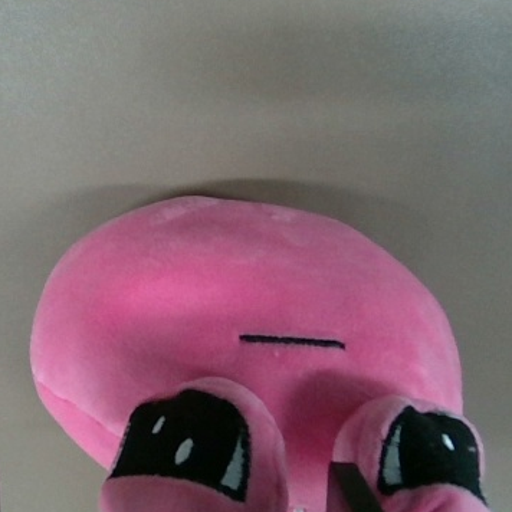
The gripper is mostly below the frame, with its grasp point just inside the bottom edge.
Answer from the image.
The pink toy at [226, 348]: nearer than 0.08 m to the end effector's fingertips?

Yes

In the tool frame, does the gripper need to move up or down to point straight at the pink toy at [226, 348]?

Up

